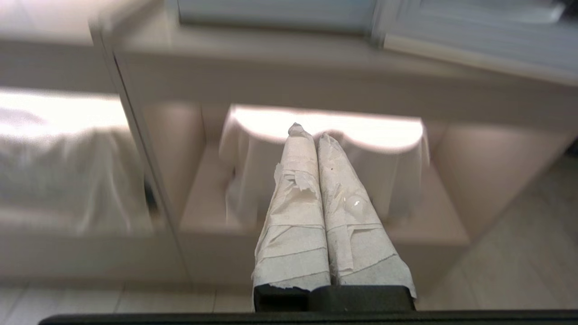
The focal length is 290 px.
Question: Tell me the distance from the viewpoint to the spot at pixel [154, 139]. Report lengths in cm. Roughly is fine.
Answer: around 60 cm

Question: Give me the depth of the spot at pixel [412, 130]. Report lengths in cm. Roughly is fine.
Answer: around 76 cm

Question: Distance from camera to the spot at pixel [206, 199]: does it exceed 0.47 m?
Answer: yes

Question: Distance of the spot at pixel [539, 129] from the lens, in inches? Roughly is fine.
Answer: around 22 in

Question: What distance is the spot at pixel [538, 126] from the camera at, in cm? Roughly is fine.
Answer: around 54 cm

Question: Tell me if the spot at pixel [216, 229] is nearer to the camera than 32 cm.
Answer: no

